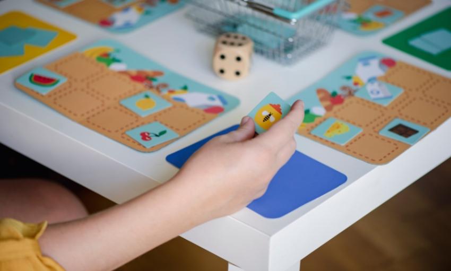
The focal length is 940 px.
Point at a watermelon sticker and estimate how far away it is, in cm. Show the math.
Pixel: (41, 80)
Endpoints: (16, 80), (66, 80)
Apparent span = 66 - 16 = 50 px
Actual span ≈ 5.4 cm
Distance = focal length * actual span / apparent span = 940 * 5.4 / 50 = 101.5 cm
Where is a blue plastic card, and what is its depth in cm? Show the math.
Pixel: (284, 184)
Endpoints: (166, 157), (341, 184)
Apparent span = sqrt((341 - 166)^2 + (184 - 157)^2) = 177 px
Actual span ≈ 16.2 cm
Distance = focal length * actual span / apparent span = 940 * 16.2 / 177 = 86.0 cm
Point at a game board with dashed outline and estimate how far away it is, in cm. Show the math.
Pixel: (125, 96)
Endpoints: (20, 77), (228, 110)
Apparent span = sqrt((228 - 20)^2 + (110 - 77)^2) = 211 px
Actual span ≈ 22.3 cm
Distance = focal length * actual span / apparent span = 940 * 22.3 / 211 = 99.3 cm
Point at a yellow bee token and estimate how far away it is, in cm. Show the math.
Pixel: (269, 112)
Endpoints: (255, 125), (283, 99)
Apparent span = sqrt((283 - 255)^2 + (125 - 99)^2) = 38 px
Actual span ≈ 3.5 cm
Distance = focal length * actual span / apparent span = 940 * 3.5 / 38 = 86.6 cm
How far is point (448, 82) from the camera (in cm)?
100.8
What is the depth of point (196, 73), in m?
1.042
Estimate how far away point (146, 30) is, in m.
1.130
